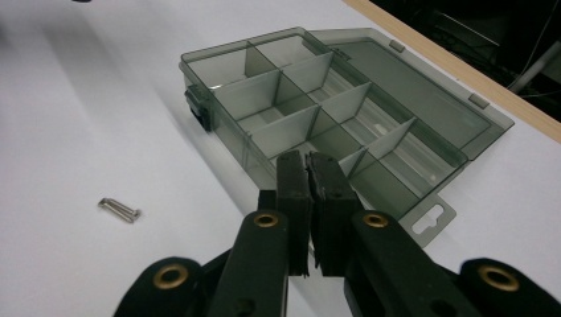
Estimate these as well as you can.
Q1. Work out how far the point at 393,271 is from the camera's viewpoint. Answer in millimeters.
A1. 55 mm

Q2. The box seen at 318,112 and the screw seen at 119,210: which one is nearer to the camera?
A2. the screw

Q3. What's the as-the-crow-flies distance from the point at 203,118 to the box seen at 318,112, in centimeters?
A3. 8.8 cm

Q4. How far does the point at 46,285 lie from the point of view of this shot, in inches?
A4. 6.0 in

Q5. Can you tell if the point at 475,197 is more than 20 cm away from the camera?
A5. yes

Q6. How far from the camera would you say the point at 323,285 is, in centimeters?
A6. 17.6 cm

